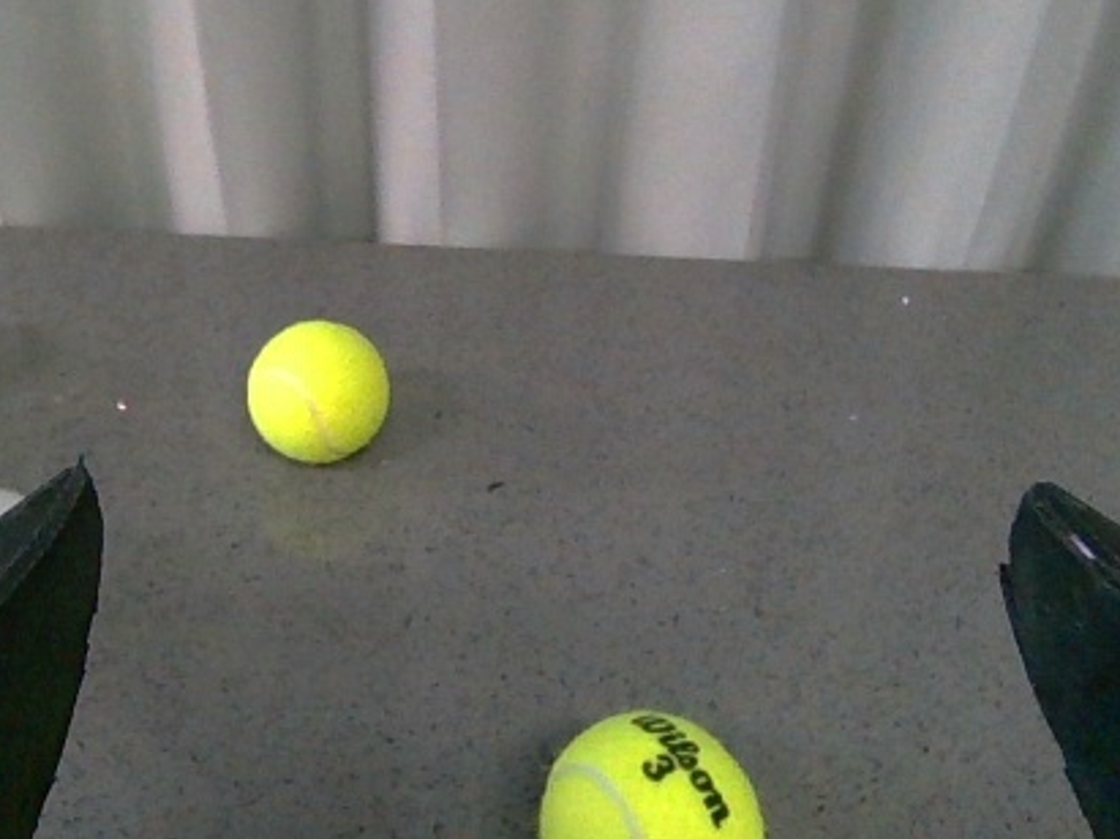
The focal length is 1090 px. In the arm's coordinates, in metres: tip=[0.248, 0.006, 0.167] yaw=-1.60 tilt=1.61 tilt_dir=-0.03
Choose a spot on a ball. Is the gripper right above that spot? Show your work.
Ball: at (649, 815)
Spot straight below the gripper: below the image
Offset right in the image ≈ 0.042 m
Offset up in the image ≈ 0.116 m
Image right, in the arm's axes = (cos(yaw), sin(yaw)) = (cos(-1.60), sin(-1.60)) = (-0.029, -1.000)
Image up, in the arm's axes = (-sin(yaw), cos(yaw)) = (1.000, -0.029)
Move = offset right × image right + offset up × image up = 0.042 × (-0.029, -1.000) + 0.116 × (1.000, -0.029) = (0.115, -0.045) m
Target = tip + move = (0.248, 0.006) + (0.115, -0.045) = (0.363, -0.039) m
Distance to move = √(0.115² + (-0.045)²) = 0.123 m
Lined up (within 0.02 m)? 0.123 ≥ 0.02, so no
